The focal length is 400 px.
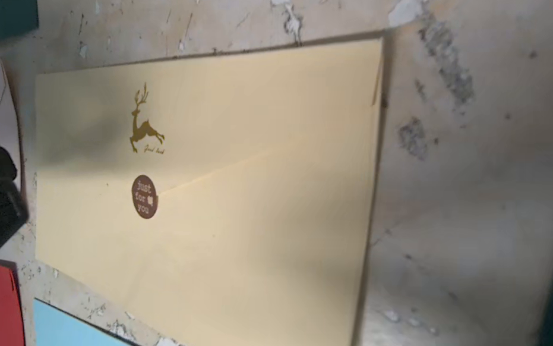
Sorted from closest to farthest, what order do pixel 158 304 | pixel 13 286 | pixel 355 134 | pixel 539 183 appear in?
pixel 539 183
pixel 355 134
pixel 158 304
pixel 13 286

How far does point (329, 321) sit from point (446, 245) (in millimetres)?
42

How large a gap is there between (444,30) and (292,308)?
89 millimetres

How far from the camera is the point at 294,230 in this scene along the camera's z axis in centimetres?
13.7

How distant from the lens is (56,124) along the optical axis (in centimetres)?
22.6

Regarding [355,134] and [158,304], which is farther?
[158,304]

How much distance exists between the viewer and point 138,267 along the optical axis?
186 millimetres

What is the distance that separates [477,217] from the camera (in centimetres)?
10.8

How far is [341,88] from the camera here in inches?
4.90

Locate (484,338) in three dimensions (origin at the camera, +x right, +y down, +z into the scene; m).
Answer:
(0.053, 0.041, 0.107)

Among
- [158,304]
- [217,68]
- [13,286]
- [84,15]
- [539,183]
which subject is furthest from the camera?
[13,286]

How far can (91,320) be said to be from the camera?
8.46 inches

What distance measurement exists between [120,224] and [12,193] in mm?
84

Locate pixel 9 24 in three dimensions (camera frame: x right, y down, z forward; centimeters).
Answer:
(-17.7, -9.1, 25.5)

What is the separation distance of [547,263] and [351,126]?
5.7 cm

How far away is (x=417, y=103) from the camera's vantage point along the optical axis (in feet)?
0.38

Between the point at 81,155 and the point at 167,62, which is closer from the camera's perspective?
the point at 167,62

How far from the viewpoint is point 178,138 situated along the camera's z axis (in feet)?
0.55

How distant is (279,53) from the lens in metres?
0.14

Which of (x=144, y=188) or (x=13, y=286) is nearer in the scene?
(x=144, y=188)

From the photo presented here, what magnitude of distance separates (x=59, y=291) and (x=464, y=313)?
0.757ft

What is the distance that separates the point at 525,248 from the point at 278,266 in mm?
71

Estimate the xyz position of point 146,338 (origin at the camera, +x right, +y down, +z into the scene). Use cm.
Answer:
(-6.5, 7.7, 18.5)
